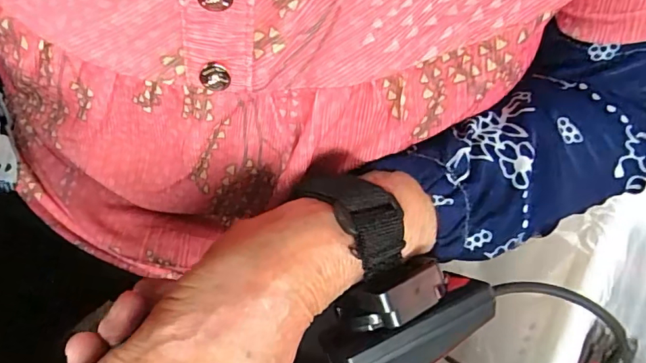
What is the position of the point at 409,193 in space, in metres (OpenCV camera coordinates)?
(0.036, 0.005, 0.202)

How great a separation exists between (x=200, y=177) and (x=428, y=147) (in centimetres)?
11.4

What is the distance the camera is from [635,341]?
1.775 feet

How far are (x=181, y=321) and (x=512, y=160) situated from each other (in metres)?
0.153

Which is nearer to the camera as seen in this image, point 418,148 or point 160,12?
point 160,12

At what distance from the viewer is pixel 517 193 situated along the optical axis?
214 millimetres

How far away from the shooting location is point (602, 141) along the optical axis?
23.3cm

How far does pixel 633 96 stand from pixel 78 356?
0.874 feet

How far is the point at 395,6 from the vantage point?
0.541 ft

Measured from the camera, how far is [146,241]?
277mm

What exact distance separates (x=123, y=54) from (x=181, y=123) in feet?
0.136

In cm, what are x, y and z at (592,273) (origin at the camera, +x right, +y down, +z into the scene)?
(19.4, 6.7, 35.9)

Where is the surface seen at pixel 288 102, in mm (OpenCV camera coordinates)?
(-15, -34, 206)

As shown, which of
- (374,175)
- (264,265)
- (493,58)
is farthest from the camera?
(374,175)

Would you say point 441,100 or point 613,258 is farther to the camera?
point 613,258

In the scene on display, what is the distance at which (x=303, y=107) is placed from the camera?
0.673ft

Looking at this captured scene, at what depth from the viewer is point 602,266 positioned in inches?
14.06

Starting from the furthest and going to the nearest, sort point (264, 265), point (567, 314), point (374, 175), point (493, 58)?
point (567, 314)
point (374, 175)
point (493, 58)
point (264, 265)

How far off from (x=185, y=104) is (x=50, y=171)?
0.118m

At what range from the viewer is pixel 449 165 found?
0.681 feet

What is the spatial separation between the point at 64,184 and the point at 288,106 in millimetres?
152

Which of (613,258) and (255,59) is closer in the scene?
(255,59)

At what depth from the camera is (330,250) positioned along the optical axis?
17.6 centimetres
